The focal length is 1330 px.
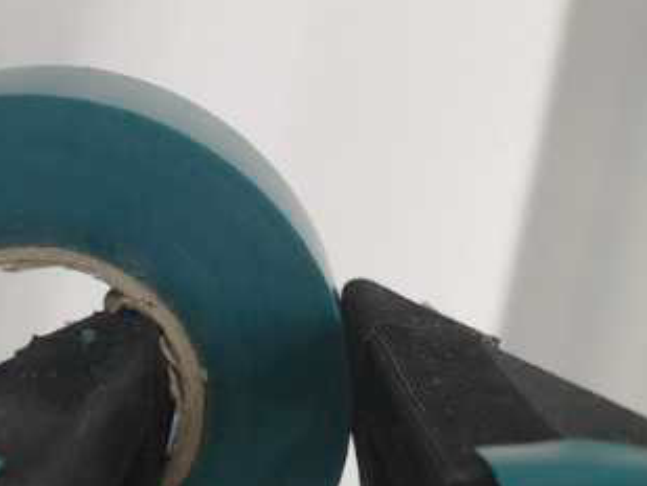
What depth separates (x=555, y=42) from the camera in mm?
223

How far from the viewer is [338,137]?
8.83 inches

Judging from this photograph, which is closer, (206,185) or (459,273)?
(206,185)

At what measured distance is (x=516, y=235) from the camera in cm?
22.8

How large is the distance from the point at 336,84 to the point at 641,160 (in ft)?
0.17

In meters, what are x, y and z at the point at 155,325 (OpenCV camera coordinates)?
(-0.018, 0.009, 0.142)

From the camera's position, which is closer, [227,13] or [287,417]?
[287,417]

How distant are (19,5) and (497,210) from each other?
0.09 metres

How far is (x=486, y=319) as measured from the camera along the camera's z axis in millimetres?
229

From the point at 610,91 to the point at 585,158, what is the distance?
0.01 m

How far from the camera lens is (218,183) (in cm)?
14.1

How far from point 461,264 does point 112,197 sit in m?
0.10

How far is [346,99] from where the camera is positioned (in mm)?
223

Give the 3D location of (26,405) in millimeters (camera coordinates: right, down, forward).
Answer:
(-23, 13, 103)

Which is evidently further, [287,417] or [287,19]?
[287,19]

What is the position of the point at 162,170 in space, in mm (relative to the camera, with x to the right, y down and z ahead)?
(-17, -8, 140)

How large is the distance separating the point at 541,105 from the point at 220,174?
97mm

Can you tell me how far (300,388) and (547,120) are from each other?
0.09 metres

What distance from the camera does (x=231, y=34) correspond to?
0.22 metres

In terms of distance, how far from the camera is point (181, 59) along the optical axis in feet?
0.73

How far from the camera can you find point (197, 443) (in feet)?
0.49
